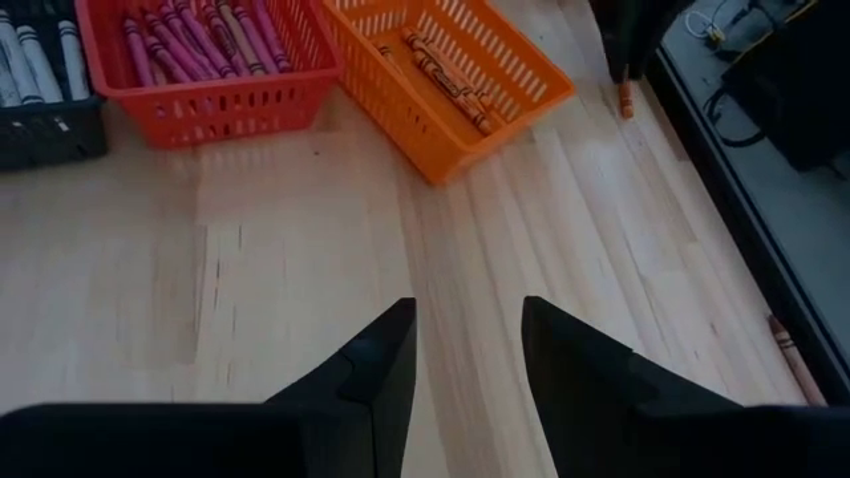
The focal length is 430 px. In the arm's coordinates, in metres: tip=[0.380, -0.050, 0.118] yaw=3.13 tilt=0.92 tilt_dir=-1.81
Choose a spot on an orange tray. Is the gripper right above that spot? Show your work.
Orange tray: at (457, 80)
Where the gripper would land: (382, 398)
Offset right in the image ≈ 0.040 m
Offset up in the image ≈ 0.227 m
Image right, in the arm's axes = (cos(yaw), sin(yaw)) = (cos(3.13), sin(3.13)) = (-1.000, 0.012)
Image up, in the arm's axes = (-sin(yaw), cos(yaw)) = (-0.012, -1.000)
Move = offset right × image right + offset up × image up = 0.040 × (-1.000, 0.012) + 0.227 × (-0.012, -1.000) = (-0.043, -0.227) m
Goal = tip + move = (0.380, -0.050) + (-0.043, -0.227) = (0.337, -0.277) m
Distance to move = √((-0.043)² + (-0.227)²) = 0.231 m
Lined up (within 0.02 m)? 0.231 ≥ 0.02, so no
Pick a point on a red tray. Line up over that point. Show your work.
Red tray: at (199, 67)
Where the gripper would land: (382, 398)
Offset right in the image ≈ -0.125 m
Offset up in the image ≈ 0.177 m
Image right, in the arm's axes = (cos(yaw), sin(yaw)) = (cos(3.13), sin(3.13)) = (-1.000, 0.012)
Image up, in the arm's axes = (-sin(yaw), cos(yaw)) = (-0.012, -1.000)
Move = offset right × image right + offset up × image up = -0.125 × (-1.000, 0.012) + 0.177 × (-0.012, -1.000) = (0.123, -0.178) m
Goal = tip + move = (0.380, -0.050) + (0.123, -0.178) = (0.503, -0.228) m
Distance to move = √(0.123² + (-0.178)²) = 0.216 m
Lined up before the move (within 0.02 m)? 0.216 ≥ 0.02, so no
